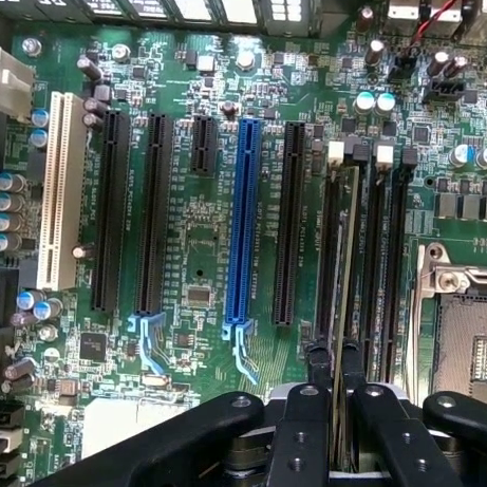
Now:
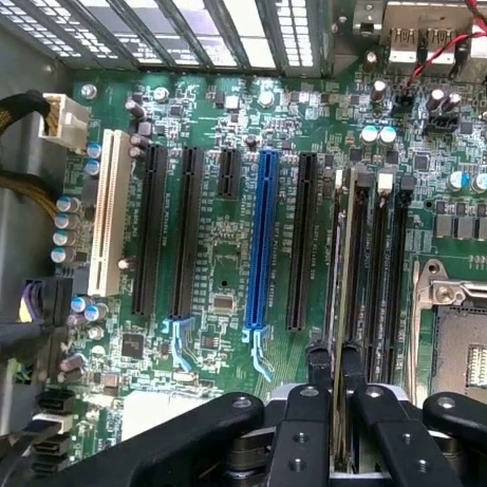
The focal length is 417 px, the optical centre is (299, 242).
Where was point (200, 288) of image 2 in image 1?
[171, 279]
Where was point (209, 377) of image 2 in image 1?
[184, 380]
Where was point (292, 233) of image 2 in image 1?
[277, 215]
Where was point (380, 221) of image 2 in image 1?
[377, 200]
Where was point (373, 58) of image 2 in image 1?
[369, 14]
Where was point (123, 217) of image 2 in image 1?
[78, 196]
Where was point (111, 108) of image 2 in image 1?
[60, 67]
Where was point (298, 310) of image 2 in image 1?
[286, 301]
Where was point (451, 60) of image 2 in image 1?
[458, 18]
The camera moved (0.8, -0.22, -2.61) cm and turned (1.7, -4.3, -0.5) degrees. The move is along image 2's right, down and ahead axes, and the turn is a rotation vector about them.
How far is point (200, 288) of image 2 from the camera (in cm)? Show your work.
In image 1: (171, 279)
Lens distortion: small
Without the rotation = (171, 279) rotated by (-1.7, 4.3, 0.5) degrees = (204, 290)
Shift in x = 204 - 200 = 4 px, too small to triangulate
Estimated depth ~ 22.0 cm
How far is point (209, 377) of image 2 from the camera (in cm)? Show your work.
In image 1: (184, 380)
Lens distortion: small
Without the rotation = (184, 380) rotated by (-1.7, 4.3, 0.5) degrees = (215, 390)
Shift in y = 390 - 377 = 13 px
Pixels from centre = 390 - 242 = 148 px
Depth = (focal length * move down - pixels from centre * move ahead) / shift = (417 * (-0.22) - 148 * (-2.61)) / 13 = (-91.74 - (-386.28)) / 13 = 294.54 / 13 = 22.7 cm
